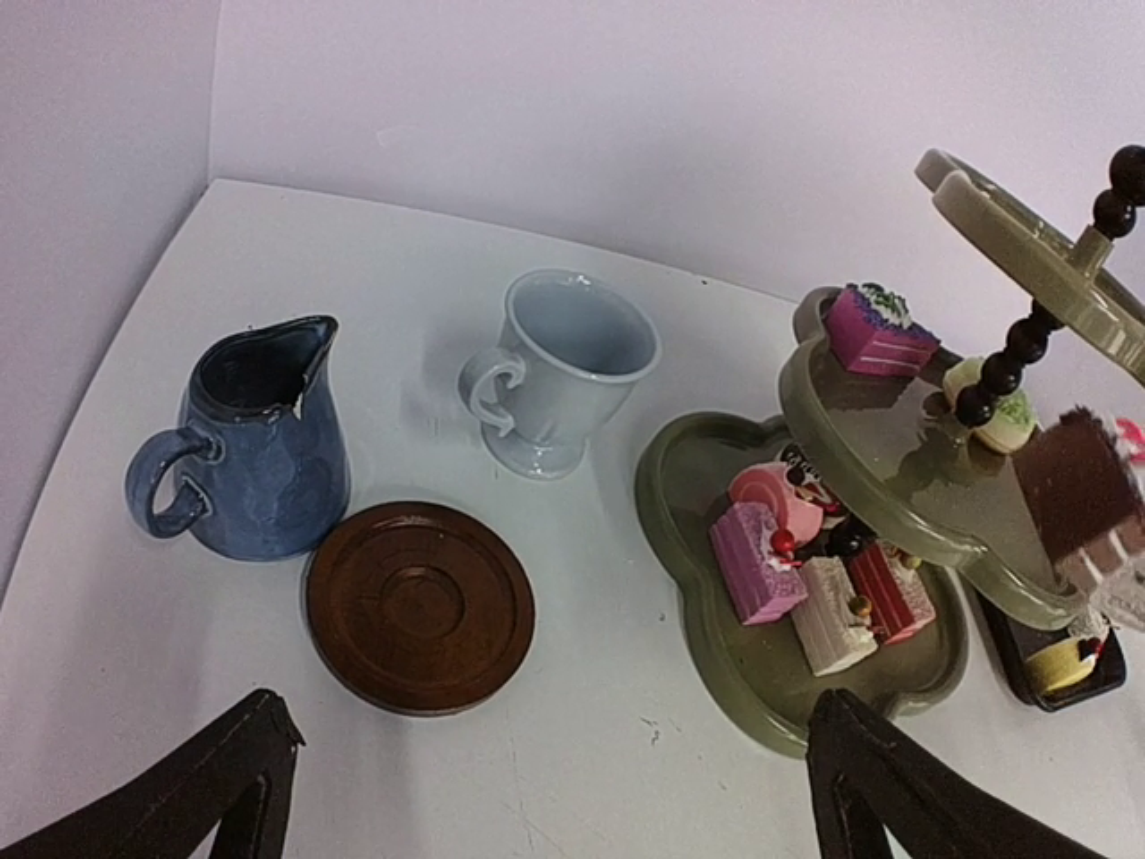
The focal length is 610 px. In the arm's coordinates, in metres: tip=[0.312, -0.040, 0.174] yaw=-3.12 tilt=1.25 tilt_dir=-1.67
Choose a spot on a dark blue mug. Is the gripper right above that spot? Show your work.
Dark blue mug: pixel (256, 448)
Spot straight below the gripper: (415, 827)
Gap right in the picture ≈ -0.093 m
Gap up in the picture ≈ 0.124 m
Picture right, in the arm's axes = (cos(yaw), sin(yaw)) = (cos(-3.12), sin(-3.12)) = (-1.000, -0.022)
Picture up, in the arm's axes = (-sin(yaw), cos(yaw)) = (0.022, -1.000)
Move = gap right × picture right + gap up × picture up = -0.093 × (-1.000, -0.022) + 0.124 × (0.022, -1.000) = (0.096, -0.122) m
New position = tip + move = (0.312, -0.040) + (0.096, -0.122) = (0.408, -0.162) m
Length of the move = √(0.096² + (-0.122)²) = 0.155 m
Lined up (within 0.02 m)? 0.155 ≥ 0.02, so no
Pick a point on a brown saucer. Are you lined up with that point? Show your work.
Brown saucer: pixel (419, 598)
Spot straight below the gripper: (415, 827)
Gap right in the picture ≈ -0.011 m
Gap up in the picture ≈ 0.108 m
Picture right, in the arm's axes = (cos(yaw), sin(yaw)) = (cos(-3.12), sin(-3.12)) = (-1.000, -0.022)
Picture up, in the arm's axes = (-sin(yaw), cos(yaw)) = (0.022, -1.000)
Move = gap right × picture right + gap up × picture up = -0.011 × (-1.000, -0.022) + 0.108 × (0.022, -1.000) = (0.013, -0.108) m
New position = tip + move = (0.312, -0.040) + (0.013, -0.108) = (0.325, -0.148) m
Length of the move = √(0.013² + (-0.108)²) = 0.109 m
Lined up (within 0.02 m)? 0.109 ≥ 0.02, so no
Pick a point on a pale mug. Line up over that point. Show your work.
Pale mug: pixel (510, 394)
Spot straight below the gripper: (415, 827)
Gap right in the picture ≈ 0.014 m
Gap up in the picture ≈ 0.204 m
Picture right, in the arm's axes = (cos(yaw), sin(yaw)) = (cos(-3.12), sin(-3.12)) = (-1.000, -0.022)
Picture up, in the arm's axes = (-sin(yaw), cos(yaw)) = (0.022, -1.000)
Move = gap right × picture right + gap up × picture up = 0.014 × (-1.000, -0.022) + 0.204 × (0.022, -1.000) = (-0.010, -0.204) m
New position = tip + move = (0.312, -0.040) + (-0.010, -0.204) = (0.302, -0.244) m
Length of the move = √((-0.010)² + (-0.204)²) = 0.204 m
Lined up already (within 0.02 m)? 0.204 ≥ 0.02, so no
